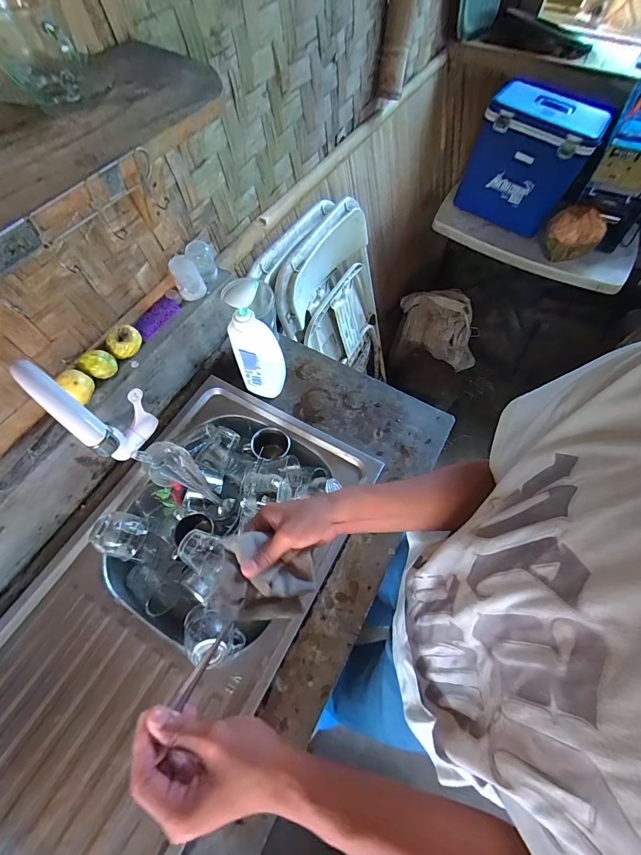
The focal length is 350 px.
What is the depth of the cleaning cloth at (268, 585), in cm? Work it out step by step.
Opposite edges: (216, 583), (314, 582)
Actual span ≈ 11.1 cm
Span in the image = √((314 - 216)² + (583 - 582)²) = 98 px
Depth = focal length × actual span / span in the image = 350 × 11.1 / 98 = 39.6 cm
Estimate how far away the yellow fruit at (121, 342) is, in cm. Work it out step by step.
Opposite edges: (111, 354), (136, 329)
Actual span ≈ 6.1 cm
Span in the image = √((136 - 111)² + (354 - 329)²) = 35 px
Depth = focal length × actual span / span in the image = 350 × 6.1 / 35 = 61.0 cm
